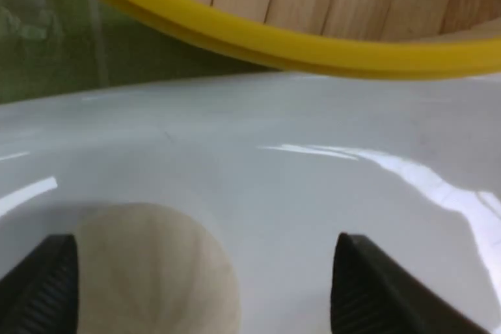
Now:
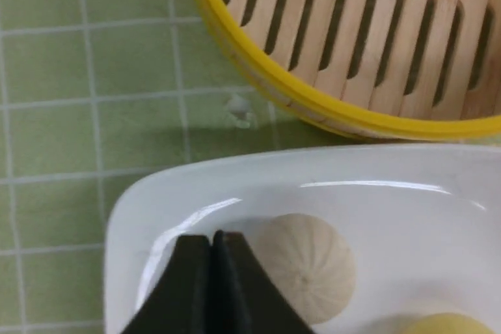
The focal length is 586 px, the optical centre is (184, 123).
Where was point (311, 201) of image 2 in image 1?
[165, 177]
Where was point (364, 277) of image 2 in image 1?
[258, 295]
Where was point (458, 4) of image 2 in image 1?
out of view
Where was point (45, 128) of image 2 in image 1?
out of view
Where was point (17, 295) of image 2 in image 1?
out of view
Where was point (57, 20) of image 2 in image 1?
out of view
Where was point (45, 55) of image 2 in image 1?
out of view
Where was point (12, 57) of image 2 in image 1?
out of view
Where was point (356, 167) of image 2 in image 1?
[247, 116]
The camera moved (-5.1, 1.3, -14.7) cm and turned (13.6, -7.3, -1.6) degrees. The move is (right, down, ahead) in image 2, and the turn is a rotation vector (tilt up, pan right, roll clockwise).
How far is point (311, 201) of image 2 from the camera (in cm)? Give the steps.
In image 1: (165, 177)
Lens distortion: small
Corrected for the turn = (165, 177) rotated by (-13.6, 7.3, 1.6) degrees = (238, 324)
Shift in y = 324 - 201 = 123 px
Pixels from centre = 324 - 123 = 201 px
Depth = (focal length * move down - pixels from centre * move ahead) / shift = (586 * 1.3 - 201 * (-14.7)) / 123 = (761.8 - (-2954.7)) / 123 = 3716.5 / 123 = 30.2 cm
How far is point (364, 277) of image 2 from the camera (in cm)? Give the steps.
In image 1: (258, 295)
Lens distortion: small
Corrected for the turn = (258, 295) rotated by (-13.6, 7.3, 1.6) degrees = (341, 472)
Shift in y = 472 - 277 = 195 px
Pixels from centre = 472 - 123 = 349 px
Depth = (focal length * move down - pixels from centre * move ahead) / shift = (586 * 1.3 - 349 * (-14.7)) / 195 = (761.8 - (-5130.3)) / 195 = 5892.1 / 195 = 30.2 cm
